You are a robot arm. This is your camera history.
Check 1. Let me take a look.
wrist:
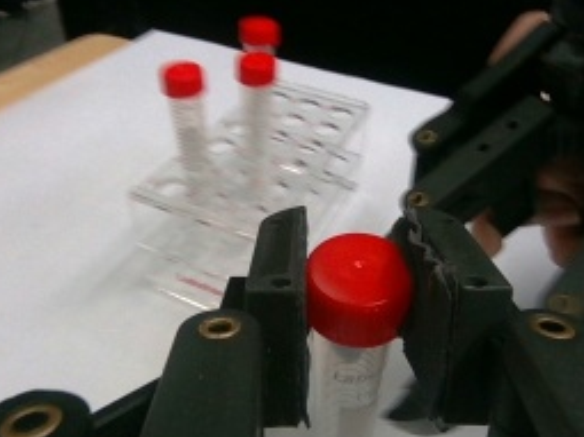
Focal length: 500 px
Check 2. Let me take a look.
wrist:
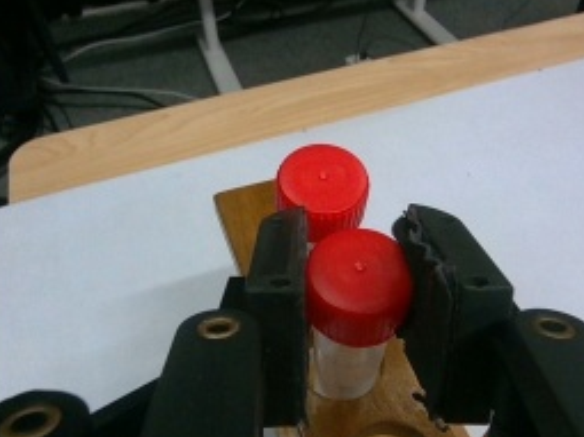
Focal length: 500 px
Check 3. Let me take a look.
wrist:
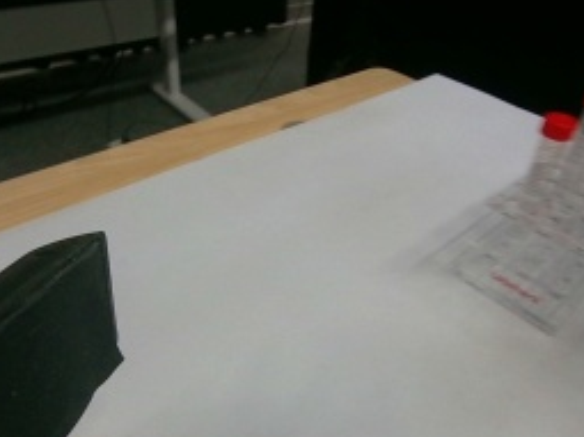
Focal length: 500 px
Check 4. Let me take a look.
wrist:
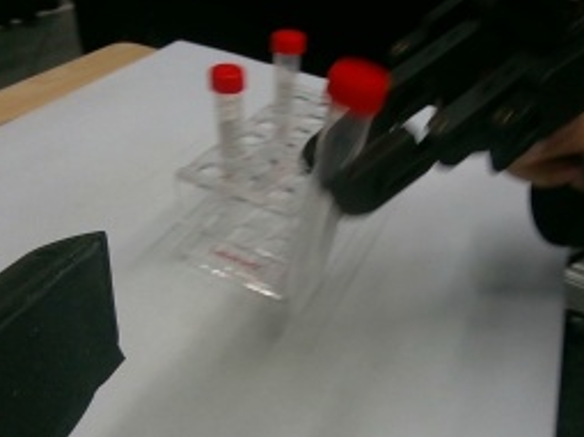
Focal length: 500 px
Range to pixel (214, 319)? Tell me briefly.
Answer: The depth is 30.8 centimetres.
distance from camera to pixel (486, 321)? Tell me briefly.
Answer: I'd say 31.5 centimetres.
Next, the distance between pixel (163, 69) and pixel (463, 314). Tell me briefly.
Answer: Just about 44.2 centimetres.
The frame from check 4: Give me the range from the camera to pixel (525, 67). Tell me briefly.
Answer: About 17.8 centimetres.
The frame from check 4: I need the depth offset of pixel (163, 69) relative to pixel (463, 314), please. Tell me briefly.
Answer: Around 26.9 centimetres deeper.
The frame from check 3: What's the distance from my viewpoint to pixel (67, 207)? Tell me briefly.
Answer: 43.7 centimetres.
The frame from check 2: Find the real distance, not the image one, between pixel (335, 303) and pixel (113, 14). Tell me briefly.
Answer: Close to 209.7 centimetres.
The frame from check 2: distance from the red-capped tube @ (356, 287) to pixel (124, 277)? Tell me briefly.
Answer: Approximately 20.2 centimetres.
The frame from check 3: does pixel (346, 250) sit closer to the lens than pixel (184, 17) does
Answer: Yes
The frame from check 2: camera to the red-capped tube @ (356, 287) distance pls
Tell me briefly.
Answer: I'd say 8.2 centimetres.
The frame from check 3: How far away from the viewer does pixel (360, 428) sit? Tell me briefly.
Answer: I'd say 27.1 centimetres.
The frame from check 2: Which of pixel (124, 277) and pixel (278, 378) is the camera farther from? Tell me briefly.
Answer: I'd go with pixel (124, 277).
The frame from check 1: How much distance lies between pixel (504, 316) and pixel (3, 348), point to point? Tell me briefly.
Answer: I'd say 27.6 centimetres.
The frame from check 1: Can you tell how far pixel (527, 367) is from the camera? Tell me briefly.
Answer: Depth: 6.1 centimetres.
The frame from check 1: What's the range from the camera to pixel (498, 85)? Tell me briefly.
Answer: It's about 15.3 centimetres away.
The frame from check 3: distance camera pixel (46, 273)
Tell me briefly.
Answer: Around 7.5 centimetres.
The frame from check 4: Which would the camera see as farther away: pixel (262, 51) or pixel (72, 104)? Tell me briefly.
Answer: Farther: pixel (262, 51)
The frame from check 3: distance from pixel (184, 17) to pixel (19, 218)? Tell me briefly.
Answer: ~210.2 centimetres
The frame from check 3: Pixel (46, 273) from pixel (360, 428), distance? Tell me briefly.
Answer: Roughly 23.6 centimetres in a straight line.
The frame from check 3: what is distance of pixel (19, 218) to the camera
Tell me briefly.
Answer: Somewhere near 42.1 centimetres.
